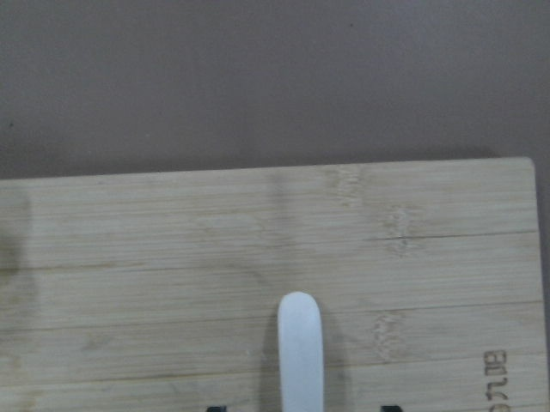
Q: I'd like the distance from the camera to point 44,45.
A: Maybe 19 centimetres.
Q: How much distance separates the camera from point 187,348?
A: Point 187,348 sits about 17 centimetres away.
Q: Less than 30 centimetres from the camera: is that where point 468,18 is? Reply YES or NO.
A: YES.
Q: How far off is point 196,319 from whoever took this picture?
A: Approximately 17 centimetres.
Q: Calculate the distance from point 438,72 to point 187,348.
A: Looks like 17 centimetres.
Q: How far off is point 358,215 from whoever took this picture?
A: About 17 centimetres.
